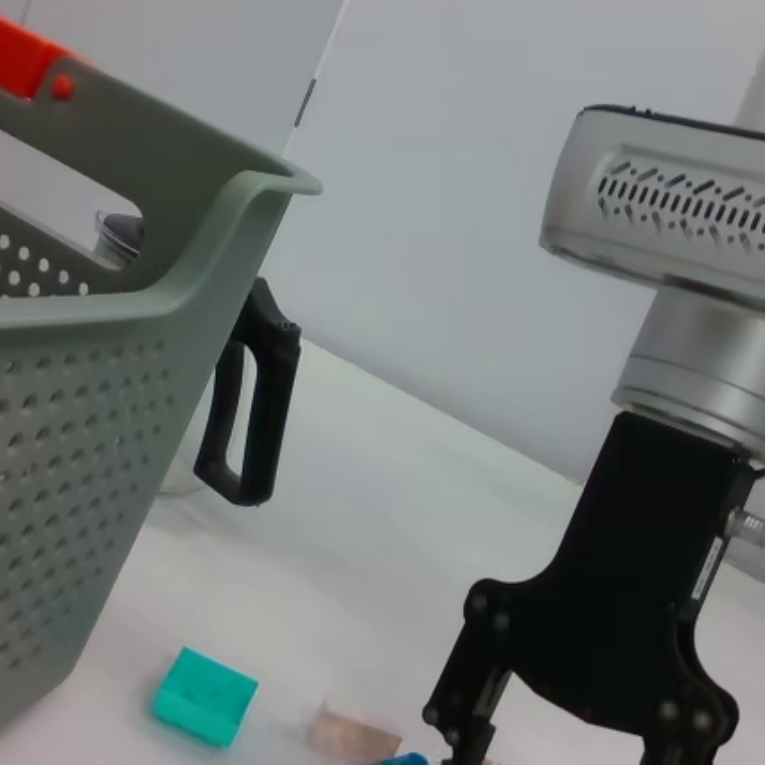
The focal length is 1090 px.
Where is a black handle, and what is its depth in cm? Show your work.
Pixel: (264, 333)
Edge pixels: (229, 499), (273, 298)
Span in pixels = √((273 − 229)² + (499 − 298)²) = 206 px
True span ≈ 10.0 cm
Depth = focal length × true span ÷ span in pixels = 1090 × 10.0 ÷ 206 = 52.9 cm
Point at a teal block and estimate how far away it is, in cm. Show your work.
Pixel: (203, 697)
Edge pixels: (163, 679), (242, 717)
Span in pixels = √((242 − 163)² + (717 − 679)²) = 88 px
True span ≈ 3.1 cm
Depth = focal length × true span ÷ span in pixels = 1090 × 3.1 ÷ 88 = 38.4 cm
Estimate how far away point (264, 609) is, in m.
0.488
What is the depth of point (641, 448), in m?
0.343
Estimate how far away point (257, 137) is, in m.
0.883
